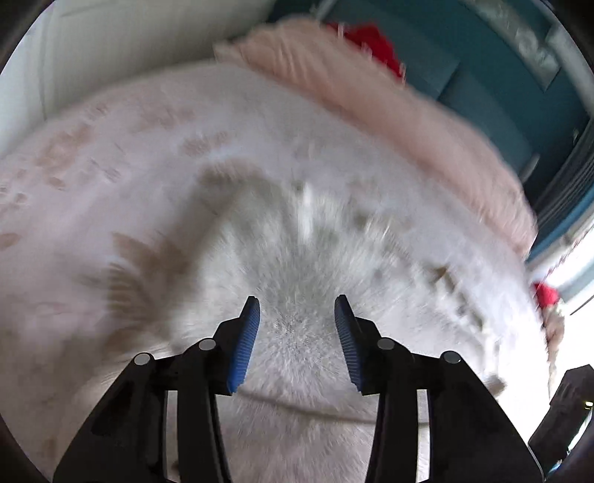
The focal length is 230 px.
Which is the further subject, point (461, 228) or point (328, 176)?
point (461, 228)

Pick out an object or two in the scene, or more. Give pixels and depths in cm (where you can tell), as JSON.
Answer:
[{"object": "fuzzy white knit garment", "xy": [297, 260], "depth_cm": 21.4}, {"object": "pale pink patterned bedspread", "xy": [74, 167]}]

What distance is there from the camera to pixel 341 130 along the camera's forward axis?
0.494 m

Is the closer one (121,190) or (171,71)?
(121,190)

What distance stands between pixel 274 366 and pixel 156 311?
0.097 m

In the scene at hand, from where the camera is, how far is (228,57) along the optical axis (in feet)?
1.722

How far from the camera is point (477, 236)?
570 millimetres

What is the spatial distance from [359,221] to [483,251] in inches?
21.44

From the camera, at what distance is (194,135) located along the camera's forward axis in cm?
26.5

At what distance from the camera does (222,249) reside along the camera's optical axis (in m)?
0.188

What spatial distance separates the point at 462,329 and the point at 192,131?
493mm

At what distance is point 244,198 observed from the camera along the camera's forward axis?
8.99 inches

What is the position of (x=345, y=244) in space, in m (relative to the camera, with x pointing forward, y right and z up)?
(0.262, 0.057, -0.002)

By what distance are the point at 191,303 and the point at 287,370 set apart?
0.086 metres

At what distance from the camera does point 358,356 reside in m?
0.073

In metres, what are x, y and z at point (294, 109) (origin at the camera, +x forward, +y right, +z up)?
(0.451, -0.005, 0.298)

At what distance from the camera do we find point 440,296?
28.9 cm
